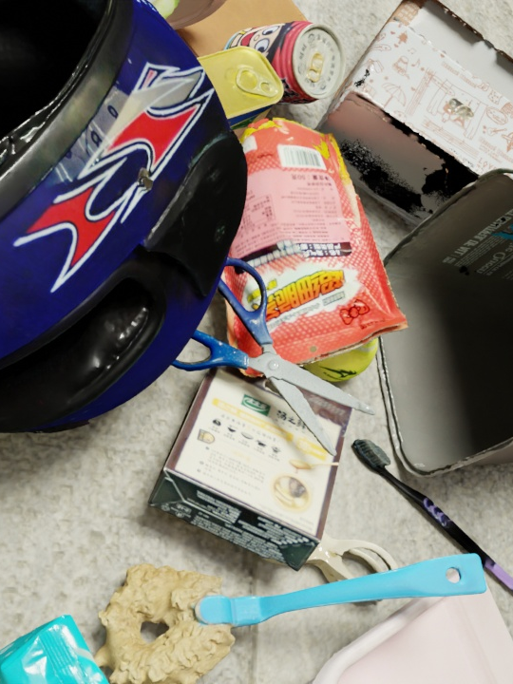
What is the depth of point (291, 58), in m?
0.711
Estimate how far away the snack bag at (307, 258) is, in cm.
67.1
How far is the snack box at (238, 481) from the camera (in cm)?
61.1
